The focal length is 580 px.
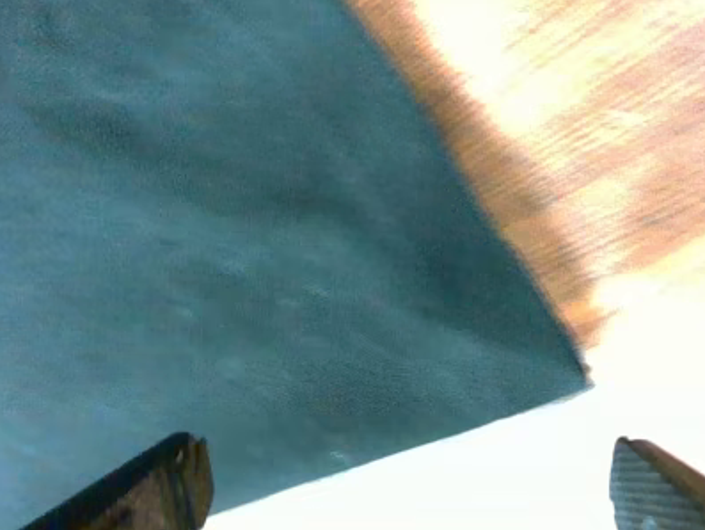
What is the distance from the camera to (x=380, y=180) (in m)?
0.12

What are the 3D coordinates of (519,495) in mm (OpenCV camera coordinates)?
(42, 57, 141)

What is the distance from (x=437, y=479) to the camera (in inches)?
5.82

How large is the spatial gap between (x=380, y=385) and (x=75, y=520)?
0.266ft

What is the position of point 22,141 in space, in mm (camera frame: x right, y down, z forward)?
(-78, -29, 143)

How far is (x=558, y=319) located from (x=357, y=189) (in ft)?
0.16

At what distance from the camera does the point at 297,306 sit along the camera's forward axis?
137 millimetres

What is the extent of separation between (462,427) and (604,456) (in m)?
0.03

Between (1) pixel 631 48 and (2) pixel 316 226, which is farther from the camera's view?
(2) pixel 316 226

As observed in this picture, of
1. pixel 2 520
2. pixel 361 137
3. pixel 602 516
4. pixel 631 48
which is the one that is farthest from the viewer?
pixel 2 520

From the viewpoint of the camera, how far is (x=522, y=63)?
0.323 ft

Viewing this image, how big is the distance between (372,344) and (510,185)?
0.163 ft

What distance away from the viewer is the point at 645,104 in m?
0.09

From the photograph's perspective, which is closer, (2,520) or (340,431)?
(340,431)

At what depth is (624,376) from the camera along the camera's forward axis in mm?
118

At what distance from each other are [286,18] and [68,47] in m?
0.05

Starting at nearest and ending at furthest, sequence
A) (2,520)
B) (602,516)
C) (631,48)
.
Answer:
(631,48) < (602,516) < (2,520)

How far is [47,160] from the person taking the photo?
14.4cm

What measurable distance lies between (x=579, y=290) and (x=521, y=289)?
0.01 metres

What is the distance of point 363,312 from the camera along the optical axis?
131 millimetres

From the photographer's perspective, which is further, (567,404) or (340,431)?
(340,431)

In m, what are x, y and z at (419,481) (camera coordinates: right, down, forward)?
(0.018, 0.056, 0.150)

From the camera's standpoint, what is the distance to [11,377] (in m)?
0.19
